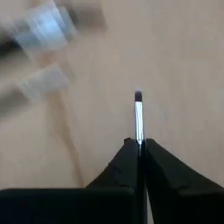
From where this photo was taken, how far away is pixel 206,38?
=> about 15.8 cm
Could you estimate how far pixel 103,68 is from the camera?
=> about 14.8 cm
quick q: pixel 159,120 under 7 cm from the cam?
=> no
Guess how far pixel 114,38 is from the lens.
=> about 15.7 cm
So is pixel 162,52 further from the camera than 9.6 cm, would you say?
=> yes
